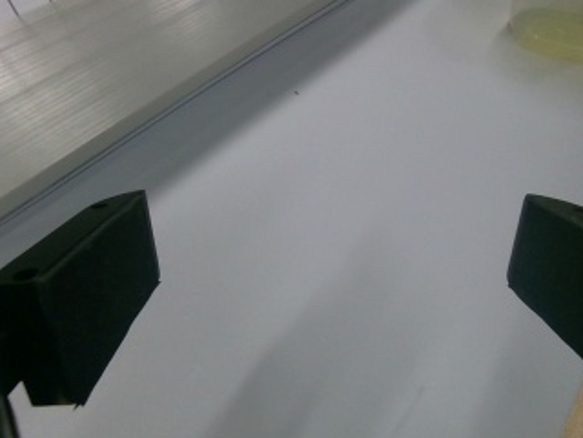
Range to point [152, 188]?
20.6 centimetres.

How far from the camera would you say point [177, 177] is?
21.0 centimetres.

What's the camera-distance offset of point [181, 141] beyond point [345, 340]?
7.0 centimetres.

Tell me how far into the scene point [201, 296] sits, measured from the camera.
17.0 centimetres.

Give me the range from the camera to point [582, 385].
14.1 centimetres.

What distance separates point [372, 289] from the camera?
16.8 centimetres.

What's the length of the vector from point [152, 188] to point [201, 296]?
6.9 centimetres.

